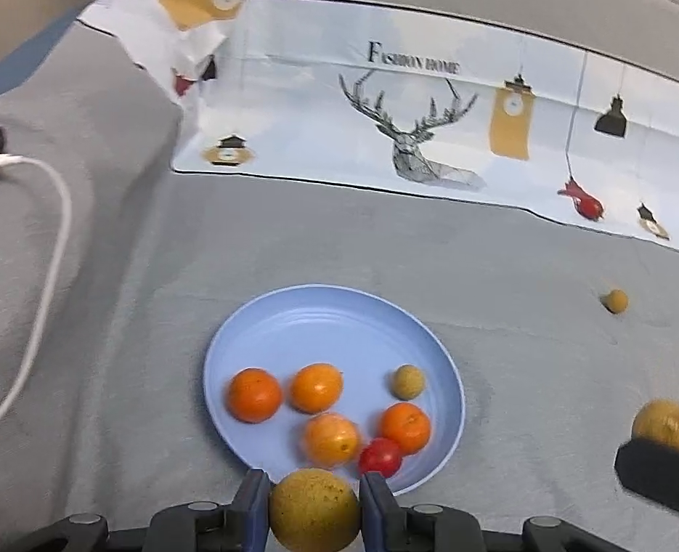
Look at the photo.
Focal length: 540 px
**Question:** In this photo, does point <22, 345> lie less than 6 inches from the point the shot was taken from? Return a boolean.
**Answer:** false

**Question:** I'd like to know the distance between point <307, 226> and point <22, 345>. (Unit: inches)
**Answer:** It comes to 13.2 inches.

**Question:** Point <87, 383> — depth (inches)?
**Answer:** The depth is 13.9 inches.

